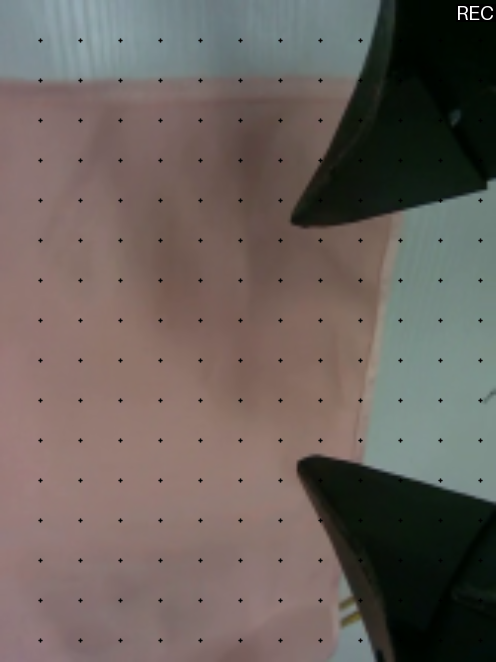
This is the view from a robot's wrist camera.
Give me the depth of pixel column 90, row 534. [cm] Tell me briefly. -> Pixel column 90, row 534 sits 26.6 cm from the camera.
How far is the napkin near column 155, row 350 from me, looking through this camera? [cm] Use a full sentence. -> The scene depth at the napkin near column 155, row 350 is 21.6 cm.
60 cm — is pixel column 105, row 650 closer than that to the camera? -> yes
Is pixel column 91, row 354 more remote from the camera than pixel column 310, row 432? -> no
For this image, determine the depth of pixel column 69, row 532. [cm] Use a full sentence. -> The camera sees pixel column 69, row 532 at a depth of 26.2 cm.
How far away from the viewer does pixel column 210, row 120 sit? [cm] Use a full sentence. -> The estimated depth of pixel column 210, row 120 from the camera is 17.1 cm.
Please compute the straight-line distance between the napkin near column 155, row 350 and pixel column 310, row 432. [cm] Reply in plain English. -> Straight-line distance, the napkin near column 155, row 350 to pixel column 310, row 432: 12.2 cm.
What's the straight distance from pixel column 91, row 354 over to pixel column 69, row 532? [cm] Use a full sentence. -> A straight line from pixel column 91, row 354 to pixel column 69, row 532 would be 13.5 cm long.
